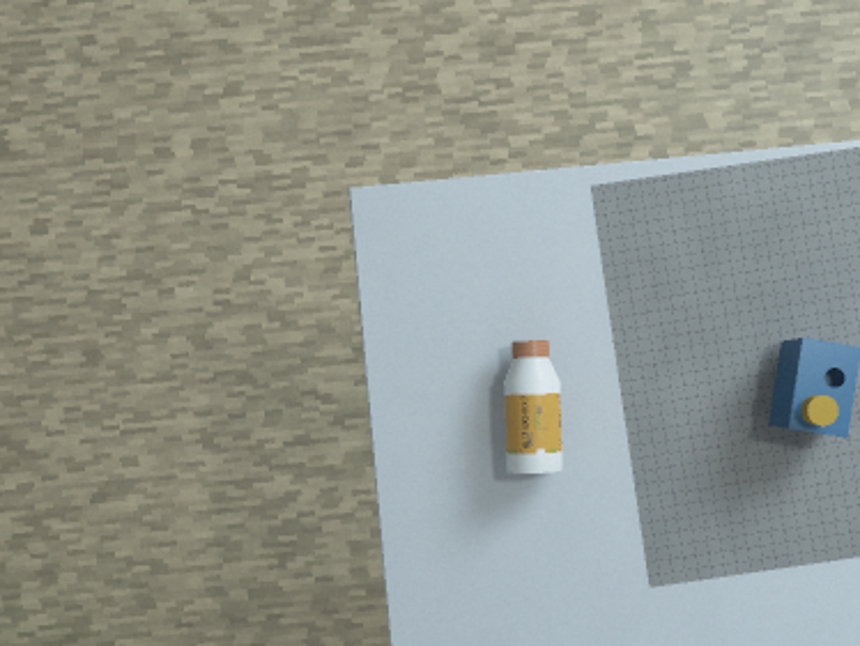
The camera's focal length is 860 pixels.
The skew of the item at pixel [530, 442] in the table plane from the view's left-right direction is 88 deg.
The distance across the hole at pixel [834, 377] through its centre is 16 mm.
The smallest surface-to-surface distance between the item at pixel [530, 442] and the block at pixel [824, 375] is 172 mm.
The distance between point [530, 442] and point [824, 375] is 231 mm.
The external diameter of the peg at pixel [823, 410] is 23 mm.
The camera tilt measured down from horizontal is 83 deg.
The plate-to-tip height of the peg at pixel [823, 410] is 15 mm.
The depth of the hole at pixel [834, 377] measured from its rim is 17 mm.
